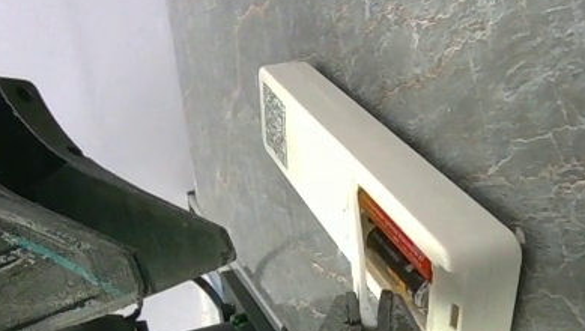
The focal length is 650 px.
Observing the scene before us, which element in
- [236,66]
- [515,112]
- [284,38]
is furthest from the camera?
[236,66]

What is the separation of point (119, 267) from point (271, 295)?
0.233 m

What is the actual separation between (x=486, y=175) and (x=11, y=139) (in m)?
0.189

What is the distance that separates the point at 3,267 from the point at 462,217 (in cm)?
13.2

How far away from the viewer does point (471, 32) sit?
150 mm

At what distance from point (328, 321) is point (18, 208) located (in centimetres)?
11.5

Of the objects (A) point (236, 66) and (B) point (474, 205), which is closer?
(B) point (474, 205)

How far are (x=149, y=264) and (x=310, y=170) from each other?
0.069 meters

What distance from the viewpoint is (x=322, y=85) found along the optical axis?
23.5 centimetres

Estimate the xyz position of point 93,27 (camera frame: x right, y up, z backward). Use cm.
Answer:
(-18.6, 12.9, -66.7)

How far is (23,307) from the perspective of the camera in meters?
0.194

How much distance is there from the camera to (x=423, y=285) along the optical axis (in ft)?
0.496

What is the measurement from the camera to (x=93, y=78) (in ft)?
2.216

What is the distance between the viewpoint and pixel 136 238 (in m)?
0.241

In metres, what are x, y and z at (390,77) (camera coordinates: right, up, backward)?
(0.030, 0.026, -0.197)

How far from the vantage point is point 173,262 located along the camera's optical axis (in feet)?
0.773

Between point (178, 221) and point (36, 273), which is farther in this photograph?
point (178, 221)

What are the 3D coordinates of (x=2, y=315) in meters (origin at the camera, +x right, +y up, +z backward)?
(-0.083, -0.044, -0.196)

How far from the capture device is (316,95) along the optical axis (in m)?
0.224

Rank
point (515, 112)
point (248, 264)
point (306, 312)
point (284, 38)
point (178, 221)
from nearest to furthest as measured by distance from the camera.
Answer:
point (515, 112)
point (178, 221)
point (284, 38)
point (306, 312)
point (248, 264)

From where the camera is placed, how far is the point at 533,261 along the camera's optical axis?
0.139 m

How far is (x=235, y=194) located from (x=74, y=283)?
282 mm

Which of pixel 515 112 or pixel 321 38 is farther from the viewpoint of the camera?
pixel 321 38
